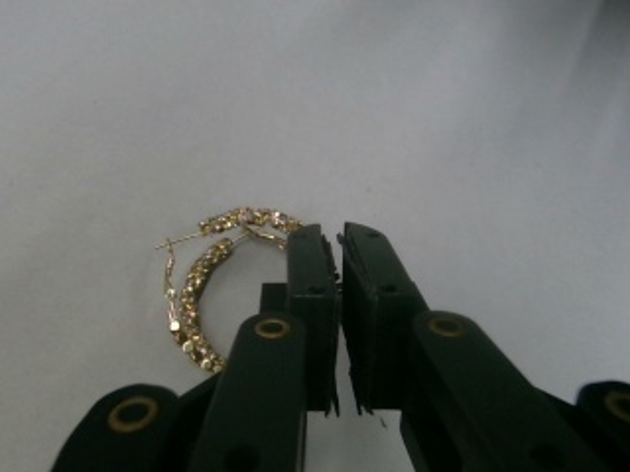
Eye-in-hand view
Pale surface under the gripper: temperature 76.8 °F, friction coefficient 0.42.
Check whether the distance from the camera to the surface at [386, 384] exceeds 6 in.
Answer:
nope
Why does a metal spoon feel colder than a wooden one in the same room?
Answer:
Metal conducts heat away from your hand faster than wood does.
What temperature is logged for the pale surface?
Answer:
76.8 °F
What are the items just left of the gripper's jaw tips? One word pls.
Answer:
Earrings
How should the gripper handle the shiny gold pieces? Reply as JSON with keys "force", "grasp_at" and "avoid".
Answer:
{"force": "low", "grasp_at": "thick beaded section", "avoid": "bending the thin wire ends"}
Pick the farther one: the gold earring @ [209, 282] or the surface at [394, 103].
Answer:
That would be the surface at [394, 103].
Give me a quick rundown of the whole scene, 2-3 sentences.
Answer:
Two dark gripper jaws reach in from the bottom of the frame, nearly closed. Beside them, partly hidden, are gold beaded hoops on a plain pale surface. The rest of the surface looks clear, with dim, soft lighting.
